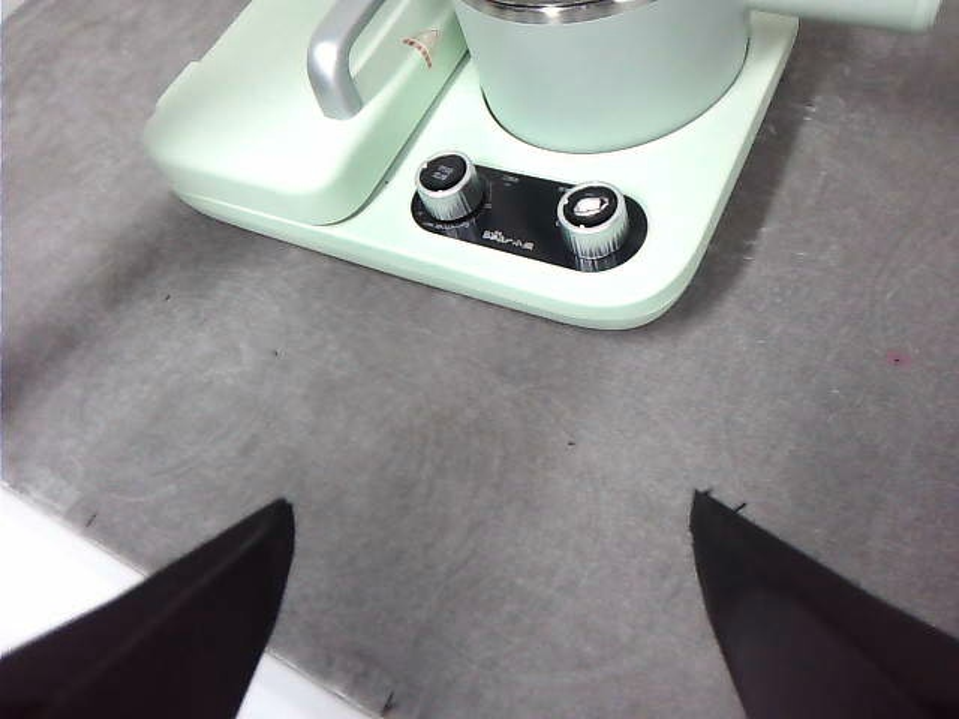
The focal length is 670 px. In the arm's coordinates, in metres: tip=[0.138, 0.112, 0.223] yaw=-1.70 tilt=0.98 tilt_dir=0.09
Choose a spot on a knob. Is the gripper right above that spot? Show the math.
Knob: at (447, 180)
Going straight down, the gripper lands at: (641, 679)
Offset right in the picture ≈ -0.063 m
Offset up in the picture ≈ 0.231 m
Picture right, in the arm's axes = (cos(yaw), sin(yaw)) = (cos(-1.70), sin(-1.70)) = (-0.129, -0.992)
Picture up, in the arm's axes = (-sin(yaw), cos(yaw)) = (0.992, -0.129)
Move = offset right × picture right + offset up × picture up = -0.063 × (-0.129, -0.992) + 0.231 × (0.992, -0.129) = (0.237, 0.033) m
Goal = tip + move = (0.138, 0.112) + (0.237, 0.033) = (0.375, 0.145) m
Length of the move = √(0.237² + 0.033²) = 0.239 m
Lined up (within 0.02 m)? 0.239 ≥ 0.02, so no
